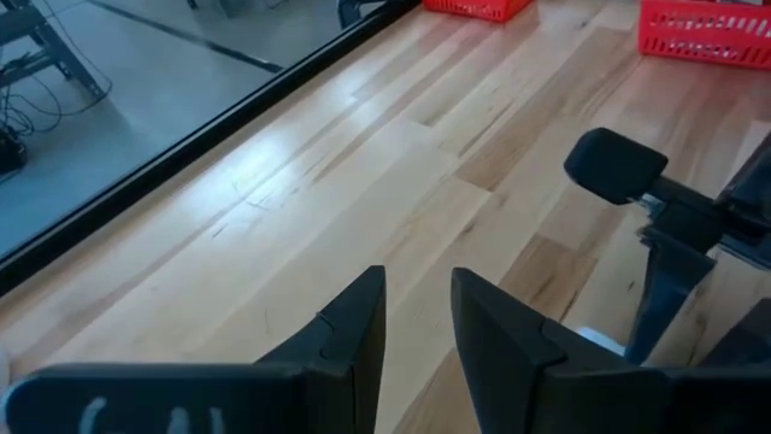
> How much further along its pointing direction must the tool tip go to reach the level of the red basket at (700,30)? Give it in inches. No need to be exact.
About 12 inches.
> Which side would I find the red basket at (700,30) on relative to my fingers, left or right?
It's right for the red basket at (700,30).
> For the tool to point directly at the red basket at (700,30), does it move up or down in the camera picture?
Nudge it up.
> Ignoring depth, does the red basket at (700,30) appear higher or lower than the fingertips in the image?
The red basket at (700,30) is higher in the image.
